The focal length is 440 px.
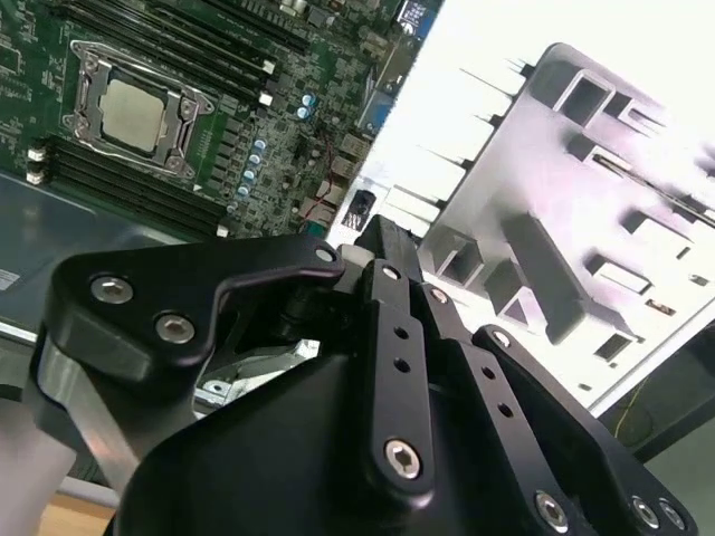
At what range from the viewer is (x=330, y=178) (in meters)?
0.325

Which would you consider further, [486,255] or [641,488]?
[486,255]

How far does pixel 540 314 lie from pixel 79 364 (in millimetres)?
423

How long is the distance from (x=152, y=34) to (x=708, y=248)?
48.4cm

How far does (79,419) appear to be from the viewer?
7.4 cm

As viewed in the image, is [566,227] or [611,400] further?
[611,400]

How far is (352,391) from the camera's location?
0.271 ft

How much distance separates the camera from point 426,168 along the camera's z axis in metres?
0.360

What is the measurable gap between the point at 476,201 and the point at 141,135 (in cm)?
26.7

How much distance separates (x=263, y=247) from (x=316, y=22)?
18.2cm

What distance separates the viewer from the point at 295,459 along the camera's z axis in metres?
0.065

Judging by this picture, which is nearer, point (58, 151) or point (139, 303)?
point (139, 303)

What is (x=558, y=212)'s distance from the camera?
36.9 cm

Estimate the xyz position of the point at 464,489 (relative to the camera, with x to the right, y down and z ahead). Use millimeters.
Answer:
(18, 37, 73)

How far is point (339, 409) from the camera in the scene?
7.9 centimetres

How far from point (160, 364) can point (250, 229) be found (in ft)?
1.043

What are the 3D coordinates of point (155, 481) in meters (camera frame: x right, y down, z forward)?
(-0.025, 0.027, 0.054)

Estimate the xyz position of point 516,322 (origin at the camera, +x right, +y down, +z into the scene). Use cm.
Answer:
(14.0, 5.0, 38.5)

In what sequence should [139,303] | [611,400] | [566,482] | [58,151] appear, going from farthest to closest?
1. [611,400]
2. [58,151]
3. [566,482]
4. [139,303]

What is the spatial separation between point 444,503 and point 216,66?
31.6cm

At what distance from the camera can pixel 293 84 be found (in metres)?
0.313

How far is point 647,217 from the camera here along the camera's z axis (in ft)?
1.172

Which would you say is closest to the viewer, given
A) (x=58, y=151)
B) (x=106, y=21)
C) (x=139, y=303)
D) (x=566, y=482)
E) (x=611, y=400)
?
(x=139, y=303)
